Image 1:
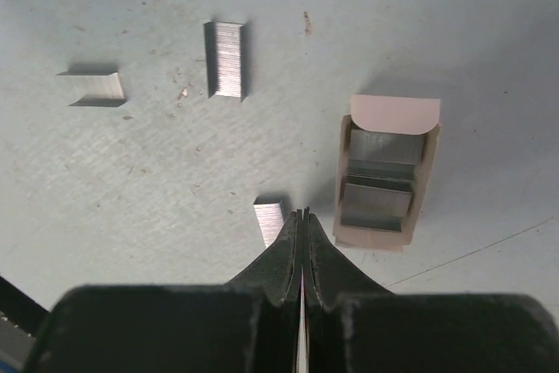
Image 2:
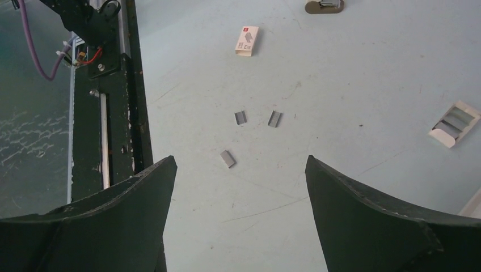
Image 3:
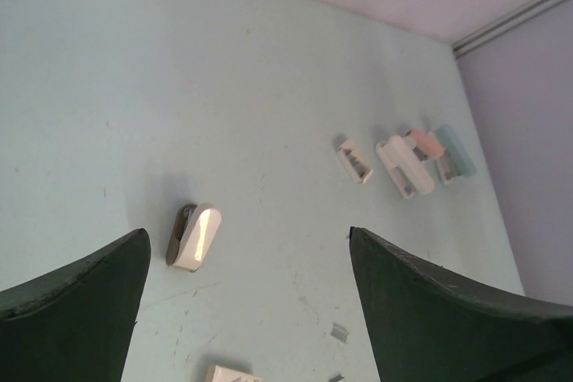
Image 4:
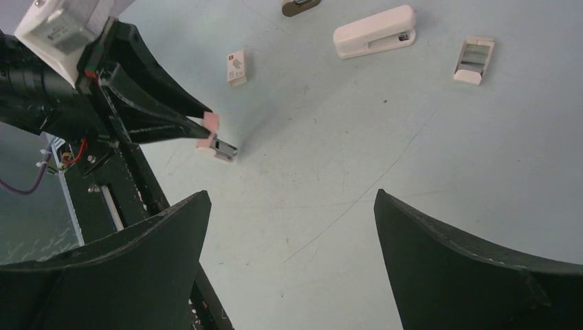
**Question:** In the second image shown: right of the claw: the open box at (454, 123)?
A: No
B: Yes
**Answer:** B

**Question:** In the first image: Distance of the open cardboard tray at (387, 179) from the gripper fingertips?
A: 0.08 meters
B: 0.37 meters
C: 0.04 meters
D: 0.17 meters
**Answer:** C

